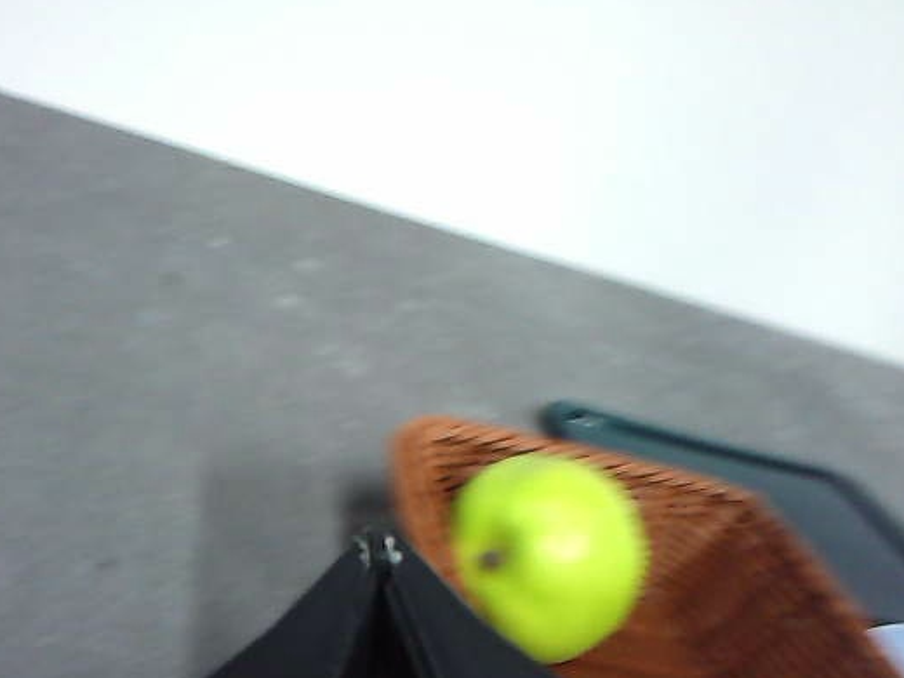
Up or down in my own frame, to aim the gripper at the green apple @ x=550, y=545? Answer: down
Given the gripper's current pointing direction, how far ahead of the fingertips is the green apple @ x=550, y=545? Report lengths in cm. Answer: about 11.1 cm
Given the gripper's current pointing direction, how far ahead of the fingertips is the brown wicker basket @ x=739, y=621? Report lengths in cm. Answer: about 17.6 cm
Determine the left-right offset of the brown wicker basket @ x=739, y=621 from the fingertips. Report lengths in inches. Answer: right 6.2 in
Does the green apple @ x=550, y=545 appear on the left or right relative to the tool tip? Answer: right
